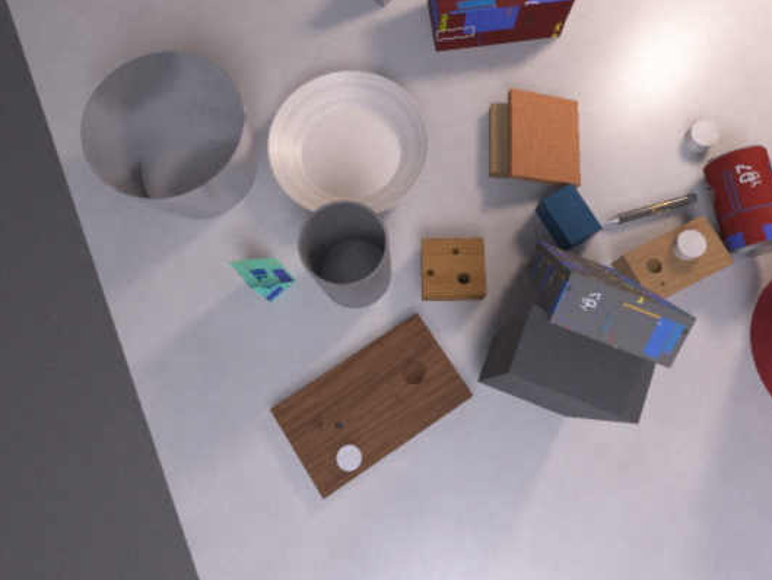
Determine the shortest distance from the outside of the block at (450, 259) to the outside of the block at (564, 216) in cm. 8.4 cm.
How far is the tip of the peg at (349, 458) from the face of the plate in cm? 0.6 cm.
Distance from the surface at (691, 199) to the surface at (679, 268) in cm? 10.5 cm.
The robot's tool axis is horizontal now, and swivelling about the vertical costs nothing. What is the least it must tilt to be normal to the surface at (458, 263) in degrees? 90 degrees.
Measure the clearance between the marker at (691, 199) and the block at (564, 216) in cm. 1.7 cm.
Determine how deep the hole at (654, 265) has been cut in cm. 0.9 cm.
